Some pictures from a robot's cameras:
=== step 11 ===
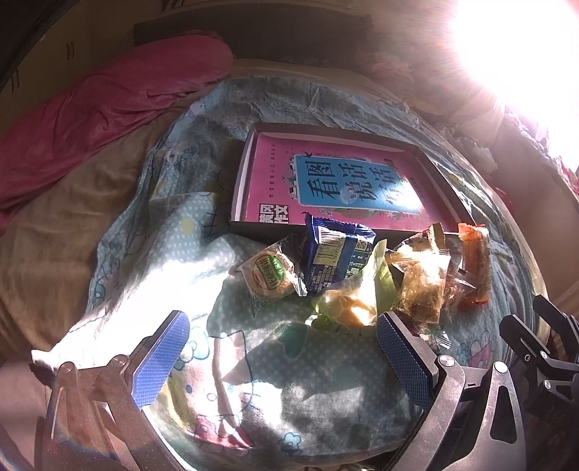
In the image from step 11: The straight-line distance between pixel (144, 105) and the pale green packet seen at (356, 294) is 0.630 m.
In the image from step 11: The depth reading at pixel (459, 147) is 0.999 m.
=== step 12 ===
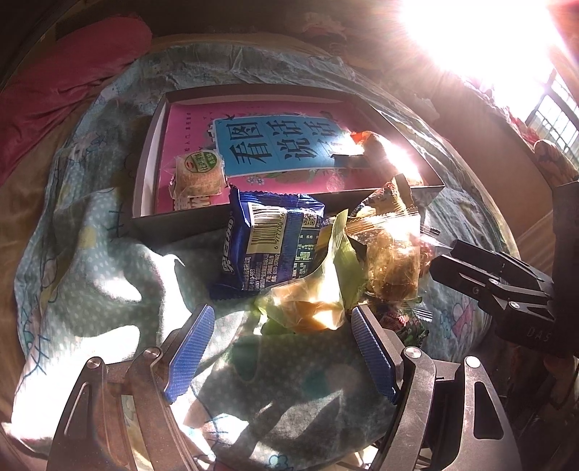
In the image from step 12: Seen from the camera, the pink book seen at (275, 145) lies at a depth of 0.222 m.
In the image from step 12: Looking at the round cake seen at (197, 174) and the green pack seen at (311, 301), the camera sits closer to the green pack.
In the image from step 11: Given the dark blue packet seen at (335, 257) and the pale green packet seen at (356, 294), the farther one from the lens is the dark blue packet.
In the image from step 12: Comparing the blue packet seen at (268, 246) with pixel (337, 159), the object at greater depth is pixel (337, 159).
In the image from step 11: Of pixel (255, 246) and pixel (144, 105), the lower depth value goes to pixel (255, 246).
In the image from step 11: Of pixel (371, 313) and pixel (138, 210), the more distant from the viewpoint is pixel (138, 210).
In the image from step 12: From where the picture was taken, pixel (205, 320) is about 0.101 m away.
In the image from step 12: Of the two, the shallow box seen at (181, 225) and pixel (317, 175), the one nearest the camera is the shallow box seen at (181, 225).
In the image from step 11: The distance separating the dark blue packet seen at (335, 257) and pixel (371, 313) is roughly 0.052 m.
